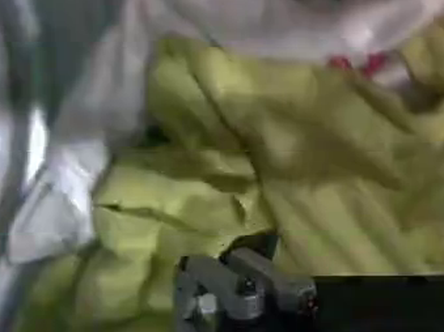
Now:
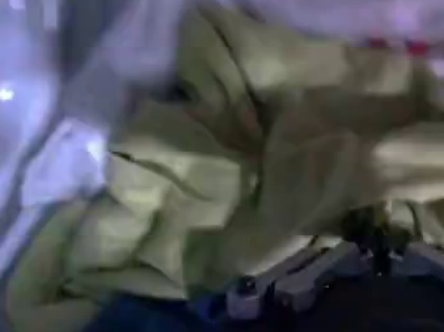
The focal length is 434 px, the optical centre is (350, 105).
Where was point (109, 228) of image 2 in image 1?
[108, 280]
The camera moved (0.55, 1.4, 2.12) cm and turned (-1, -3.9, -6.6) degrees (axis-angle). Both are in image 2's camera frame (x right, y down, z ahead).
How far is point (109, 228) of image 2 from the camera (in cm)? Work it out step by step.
In image 1: (108, 280)
Lens distortion: small
Corrected for the turn = (108, 280) rotated by (1, 3.9, 6.6) degrees = (130, 239)
Disparity in x = 130 - 109 = 21 px
Pixels from centre = 130 - 350 = -220 px
Depth = (focal length * move right - pixels from centre * move ahead) / disparity = (434 * 0.55 - (-220) * 2.12) / 21 = (238.7 - (-466.4)) / 21 = 705.1 / 21 = 33.6 cm
